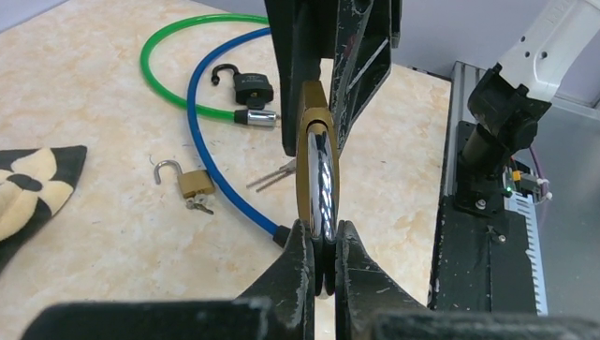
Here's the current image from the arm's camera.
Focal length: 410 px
### Tell which is farther away: the black padlock seen at column 251, row 95 or the small open brass padlock seen at column 190, row 182.
The black padlock

### What's the distance to pixel column 578, row 36 from the camera position?
Approx. 0.415 m

### What depth would a depth sensor at the camera report for pixel column 171, row 90?
Approx. 0.616 m

### Tell me the distance from the viewpoint to pixel column 186, row 38.
Approx. 0.724 m

### If you stretched a string from the black padlock seen at column 251, row 95 straight to the small open brass padlock seen at column 190, row 182, how long would it be?
Approx. 0.183 m

### please estimate depth for pixel column 315, row 191
Approx. 0.131 m

